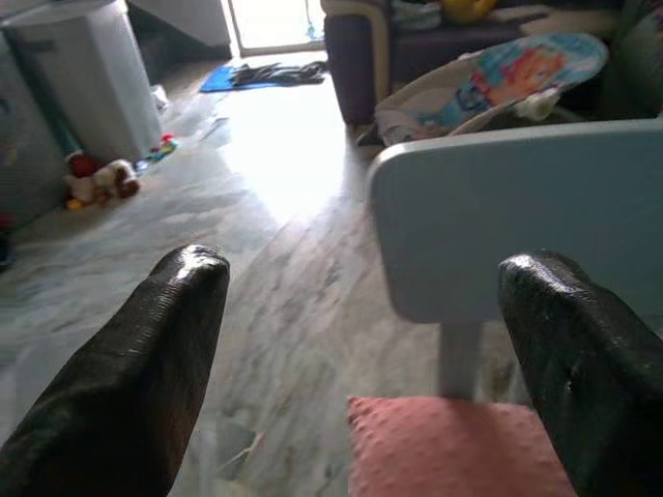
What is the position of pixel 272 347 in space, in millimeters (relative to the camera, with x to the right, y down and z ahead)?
(-147, 228, 989)

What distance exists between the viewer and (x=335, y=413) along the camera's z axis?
866 mm

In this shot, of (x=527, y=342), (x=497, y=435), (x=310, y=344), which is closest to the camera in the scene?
(x=527, y=342)

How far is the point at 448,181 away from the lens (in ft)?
1.153

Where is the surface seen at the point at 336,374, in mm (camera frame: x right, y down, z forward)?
(1, 272, 926)

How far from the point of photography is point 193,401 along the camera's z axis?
80mm

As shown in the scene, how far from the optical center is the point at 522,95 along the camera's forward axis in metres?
1.290

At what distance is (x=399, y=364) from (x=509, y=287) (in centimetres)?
87.2

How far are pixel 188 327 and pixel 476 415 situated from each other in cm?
45.1

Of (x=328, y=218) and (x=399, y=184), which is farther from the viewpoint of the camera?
(x=328, y=218)

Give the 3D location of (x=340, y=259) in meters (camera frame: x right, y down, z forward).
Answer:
(0.013, 0.025, 1.176)

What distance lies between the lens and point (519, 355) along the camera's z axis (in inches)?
3.66

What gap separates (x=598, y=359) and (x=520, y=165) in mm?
309

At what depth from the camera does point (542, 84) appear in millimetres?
1256

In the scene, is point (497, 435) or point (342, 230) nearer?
point (497, 435)

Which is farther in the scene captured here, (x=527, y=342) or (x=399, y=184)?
(x=399, y=184)

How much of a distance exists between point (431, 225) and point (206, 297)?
30.7 cm

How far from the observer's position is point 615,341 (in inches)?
2.53

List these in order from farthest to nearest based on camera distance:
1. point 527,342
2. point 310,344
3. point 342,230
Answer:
point 342,230
point 310,344
point 527,342

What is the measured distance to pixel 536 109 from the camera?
1.125 metres

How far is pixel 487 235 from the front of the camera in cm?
37.3

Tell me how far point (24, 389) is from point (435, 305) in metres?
1.002

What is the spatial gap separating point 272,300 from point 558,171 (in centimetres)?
84.8
